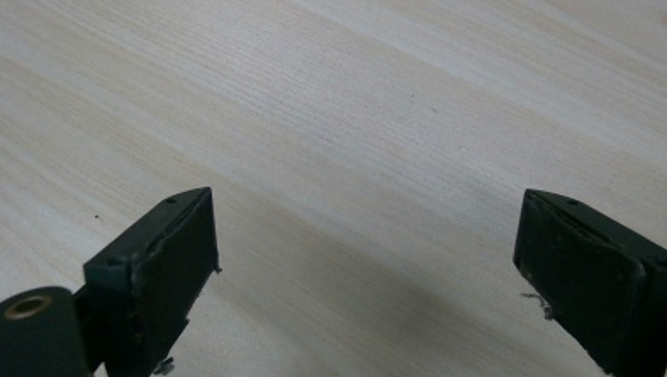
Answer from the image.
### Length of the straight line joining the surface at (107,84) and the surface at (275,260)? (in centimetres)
11.0

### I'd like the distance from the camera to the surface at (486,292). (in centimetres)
13.4

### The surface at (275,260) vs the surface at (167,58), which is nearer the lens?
surface at (275,260)

